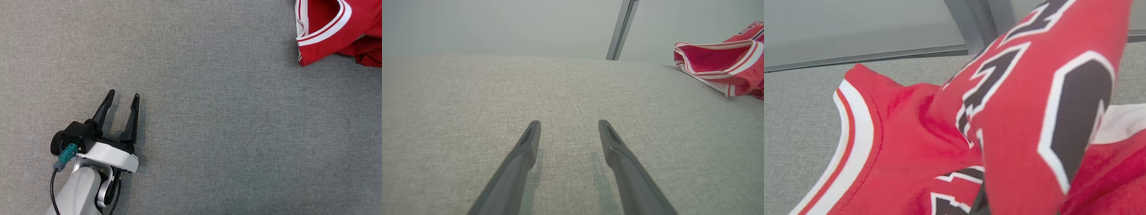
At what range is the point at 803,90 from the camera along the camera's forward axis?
33.0 cm

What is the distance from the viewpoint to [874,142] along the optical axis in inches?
8.02

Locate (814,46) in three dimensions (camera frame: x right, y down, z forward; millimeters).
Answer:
(-323, -142, 737)

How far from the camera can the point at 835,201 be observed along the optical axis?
0.633ft

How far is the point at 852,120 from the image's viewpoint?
0.717ft

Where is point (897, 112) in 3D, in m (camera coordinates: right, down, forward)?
(-0.040, 0.004, 0.211)

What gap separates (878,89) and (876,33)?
46.3 cm

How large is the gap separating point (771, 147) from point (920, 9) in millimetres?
366

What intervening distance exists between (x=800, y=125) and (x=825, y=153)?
5.0 centimetres

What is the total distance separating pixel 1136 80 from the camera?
210 mm

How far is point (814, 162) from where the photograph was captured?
0.273 metres

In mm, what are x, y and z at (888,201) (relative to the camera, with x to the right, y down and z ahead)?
(-39, 57, 179)

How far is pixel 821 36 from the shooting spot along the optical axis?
0.695 meters

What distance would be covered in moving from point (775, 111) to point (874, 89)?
0.499 ft

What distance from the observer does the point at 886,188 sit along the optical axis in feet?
0.603

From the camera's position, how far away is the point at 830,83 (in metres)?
0.323
